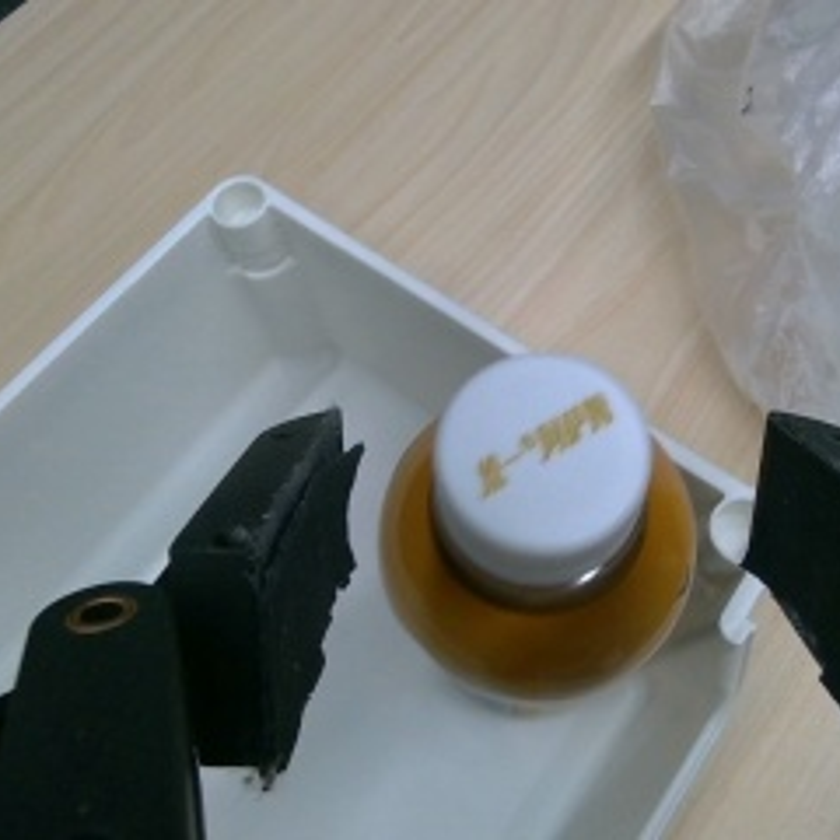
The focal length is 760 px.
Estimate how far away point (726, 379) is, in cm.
28.9
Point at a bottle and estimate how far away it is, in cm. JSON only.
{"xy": [540, 533], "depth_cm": 9.8}
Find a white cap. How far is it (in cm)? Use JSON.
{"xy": [540, 435], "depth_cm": 10.2}
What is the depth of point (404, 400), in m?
0.287
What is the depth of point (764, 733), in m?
0.241
